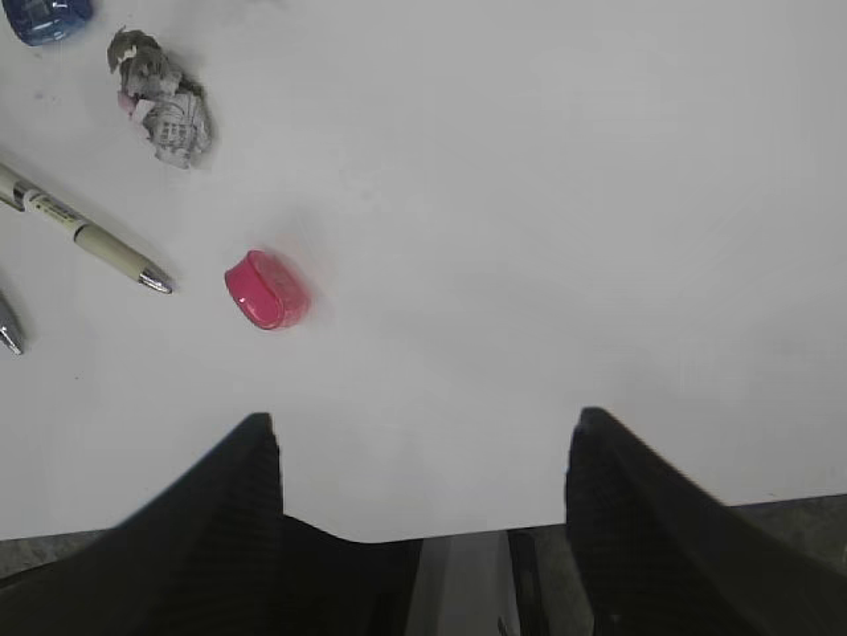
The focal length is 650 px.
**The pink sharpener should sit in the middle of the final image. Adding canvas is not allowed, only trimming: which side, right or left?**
Right.

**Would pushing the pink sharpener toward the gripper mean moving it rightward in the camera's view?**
Yes.

